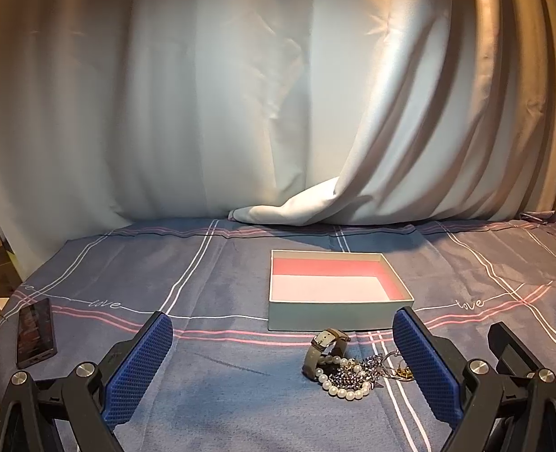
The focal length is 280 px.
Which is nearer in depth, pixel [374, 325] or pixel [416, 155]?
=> Pixel [374, 325] is nearer.
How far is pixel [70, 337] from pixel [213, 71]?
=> It comes to 53.5 centimeters.
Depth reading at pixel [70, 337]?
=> Close to 30.1 centimeters.
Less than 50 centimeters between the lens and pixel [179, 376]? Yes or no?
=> yes
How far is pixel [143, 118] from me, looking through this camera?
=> It's 51.9 centimeters away.
